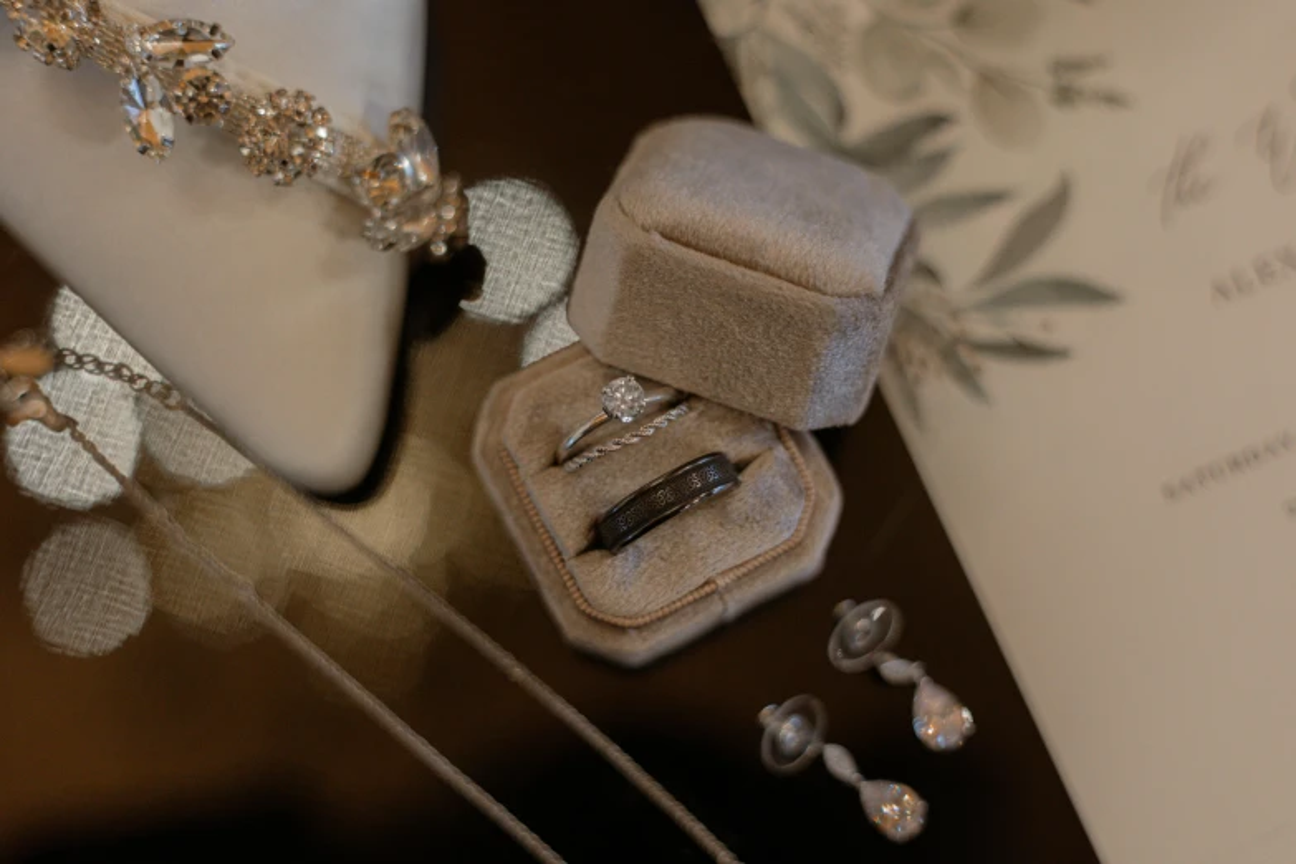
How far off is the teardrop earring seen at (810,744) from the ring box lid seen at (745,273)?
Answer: 0.076 meters
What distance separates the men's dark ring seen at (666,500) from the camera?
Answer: 0.188 meters
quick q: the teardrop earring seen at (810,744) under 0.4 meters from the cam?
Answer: yep
